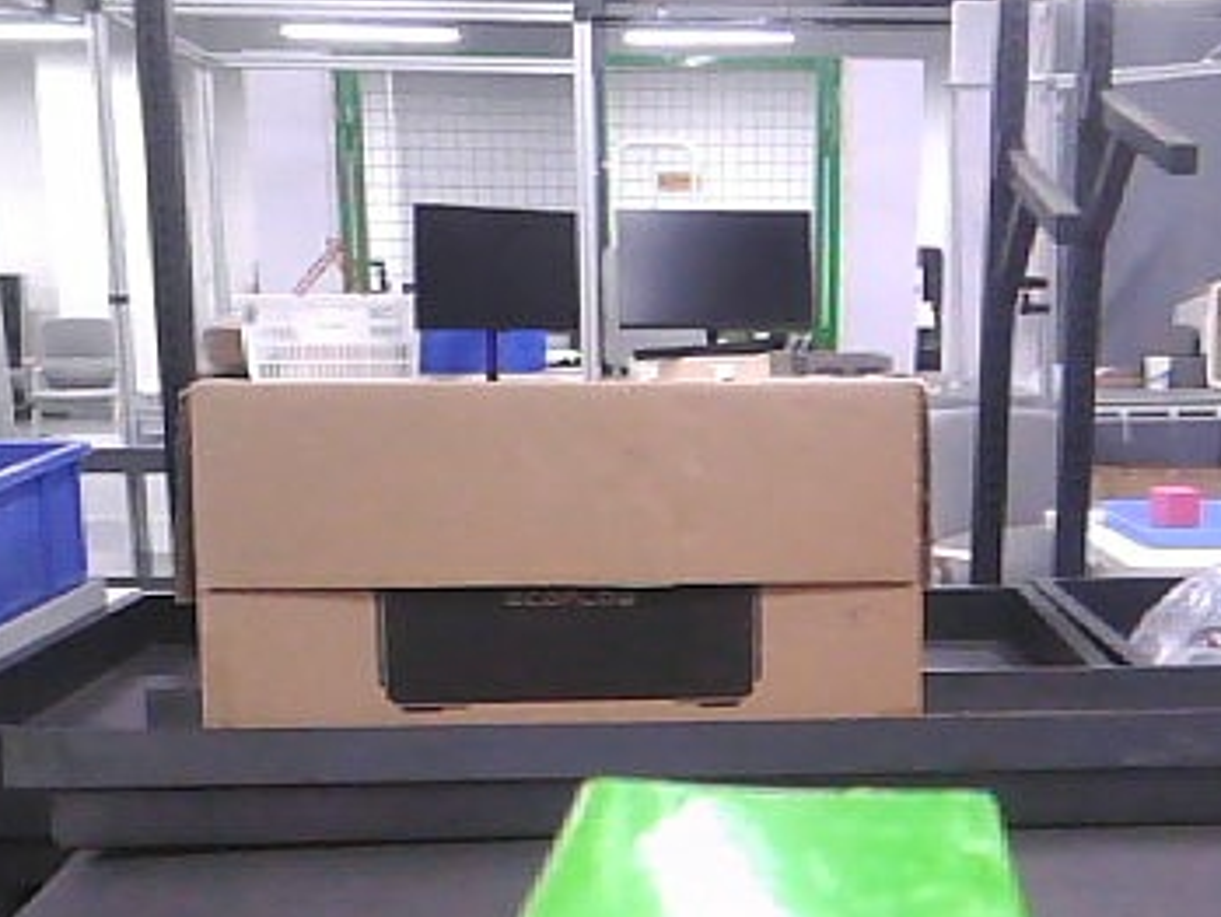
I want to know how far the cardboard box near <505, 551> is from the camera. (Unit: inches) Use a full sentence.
Measured from the camera, the cardboard box near <505, 551> is 42.2 inches away.
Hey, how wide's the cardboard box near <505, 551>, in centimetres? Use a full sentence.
The real-world width of the cardboard box near <505, 551> is close to 20.9 centimetres.
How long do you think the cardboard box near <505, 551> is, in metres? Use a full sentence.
At its longest, the cardboard box near <505, 551> measures roughly 0.444 metres.
